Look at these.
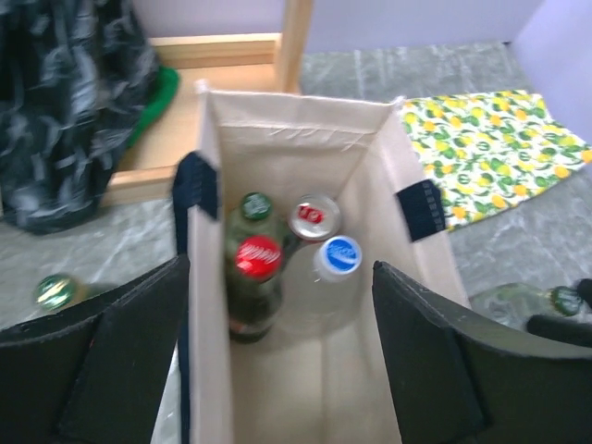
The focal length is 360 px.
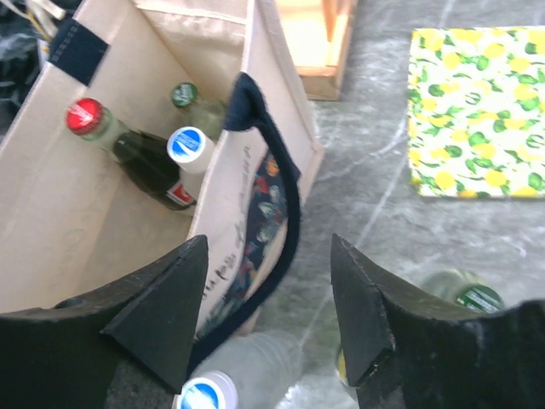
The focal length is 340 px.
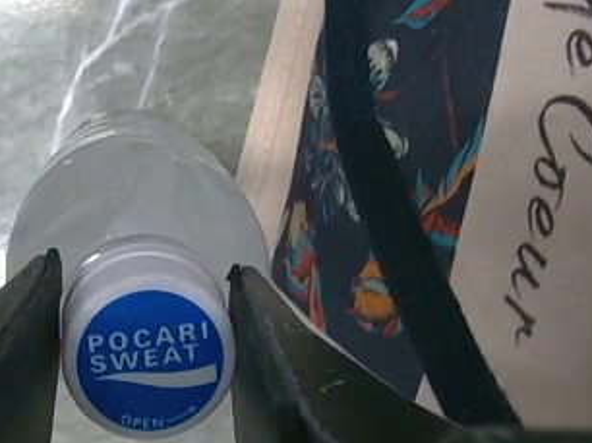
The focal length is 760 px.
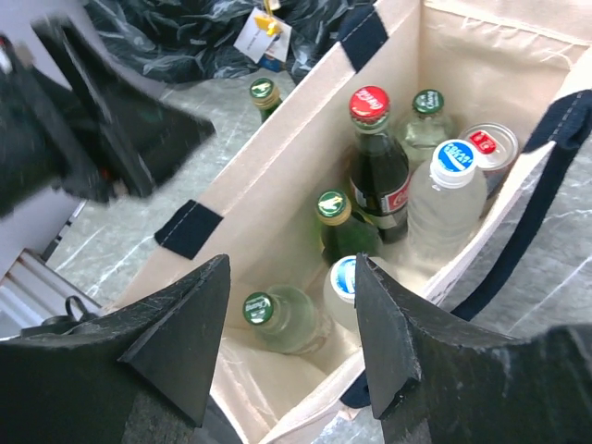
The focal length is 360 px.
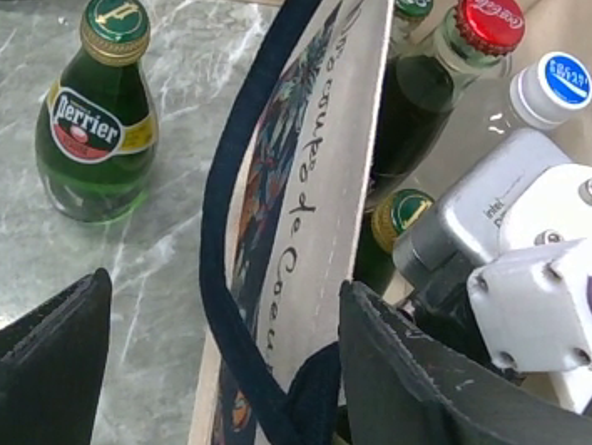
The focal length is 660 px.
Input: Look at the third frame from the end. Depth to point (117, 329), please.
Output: 12.5 centimeters
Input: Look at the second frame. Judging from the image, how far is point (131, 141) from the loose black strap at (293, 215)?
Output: 14.4 centimeters
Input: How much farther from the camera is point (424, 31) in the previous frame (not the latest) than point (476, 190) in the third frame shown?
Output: 11.3 centimeters
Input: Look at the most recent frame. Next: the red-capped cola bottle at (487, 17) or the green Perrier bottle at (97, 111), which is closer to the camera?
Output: the red-capped cola bottle
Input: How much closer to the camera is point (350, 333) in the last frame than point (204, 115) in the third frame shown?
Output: 19.2 centimeters
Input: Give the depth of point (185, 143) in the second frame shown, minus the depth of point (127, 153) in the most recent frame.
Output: -8.3 centimeters
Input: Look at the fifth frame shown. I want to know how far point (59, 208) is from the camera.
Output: 39.8 centimeters
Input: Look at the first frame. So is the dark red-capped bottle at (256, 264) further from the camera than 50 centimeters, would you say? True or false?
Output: false
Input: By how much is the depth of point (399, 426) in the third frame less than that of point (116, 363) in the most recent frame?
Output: 32.1 centimeters
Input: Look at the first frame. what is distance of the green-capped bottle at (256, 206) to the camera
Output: 31.2 centimeters
